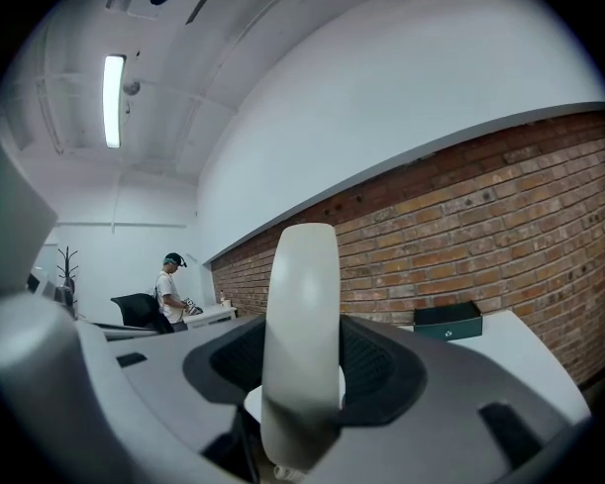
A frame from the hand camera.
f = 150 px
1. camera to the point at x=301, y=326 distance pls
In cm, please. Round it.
8
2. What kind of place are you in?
I'm in an indoor room that looks like an office or workshop.
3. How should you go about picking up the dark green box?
Grip it gently by opposite sides and keep it level in case there is something inside.
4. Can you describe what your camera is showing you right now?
Past the pale and grey parts of a gripper, I see a person in a cap and white T-shirt near a white table, a black chair, a coat stand, a brick wall and a dark green box on a white surface.
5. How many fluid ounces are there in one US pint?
16 fluid ounces
